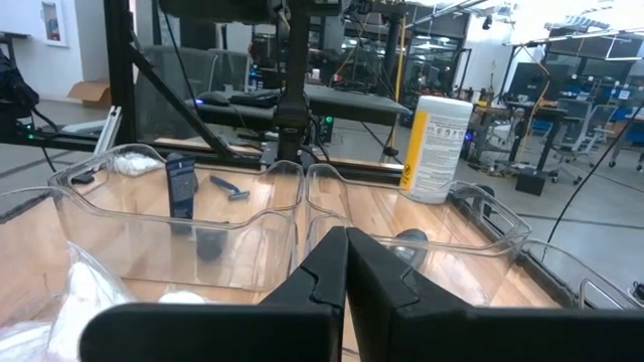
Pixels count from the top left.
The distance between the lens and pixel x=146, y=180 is 614 millimetres.
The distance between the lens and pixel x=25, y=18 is 4036 millimetres.
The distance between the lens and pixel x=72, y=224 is 321 millimetres.
